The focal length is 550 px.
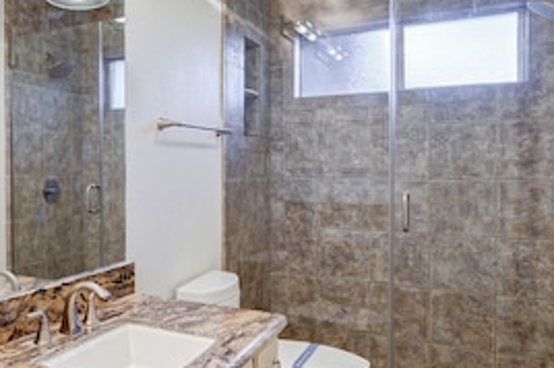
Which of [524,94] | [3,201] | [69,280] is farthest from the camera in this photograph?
[524,94]

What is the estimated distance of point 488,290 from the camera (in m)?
3.33

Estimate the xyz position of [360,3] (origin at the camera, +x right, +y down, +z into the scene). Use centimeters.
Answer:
(42, -100, 330)

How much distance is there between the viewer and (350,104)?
3.44m

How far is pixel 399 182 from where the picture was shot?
334 cm

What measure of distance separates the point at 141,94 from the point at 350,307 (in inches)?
77.8

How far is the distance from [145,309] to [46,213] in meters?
0.47

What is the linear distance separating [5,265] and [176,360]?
0.55m

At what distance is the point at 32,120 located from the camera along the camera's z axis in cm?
147

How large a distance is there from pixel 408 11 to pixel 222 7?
3.33ft

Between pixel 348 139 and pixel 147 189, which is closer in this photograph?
pixel 147 189

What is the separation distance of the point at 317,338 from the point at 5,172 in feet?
8.27

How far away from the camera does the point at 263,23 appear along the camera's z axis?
342 cm

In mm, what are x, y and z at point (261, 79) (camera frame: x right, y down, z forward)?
(-128, -631, 3435)

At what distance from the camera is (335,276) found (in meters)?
3.49

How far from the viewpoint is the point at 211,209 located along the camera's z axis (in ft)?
9.09

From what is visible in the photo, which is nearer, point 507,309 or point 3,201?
point 3,201

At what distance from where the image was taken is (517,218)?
10.8 feet

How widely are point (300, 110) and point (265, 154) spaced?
339 millimetres

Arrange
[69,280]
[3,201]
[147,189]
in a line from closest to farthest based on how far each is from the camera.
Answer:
[3,201] → [69,280] → [147,189]

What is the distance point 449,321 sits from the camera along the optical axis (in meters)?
3.37

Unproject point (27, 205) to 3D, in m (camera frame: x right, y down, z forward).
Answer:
(-0.72, 0.06, 1.47)
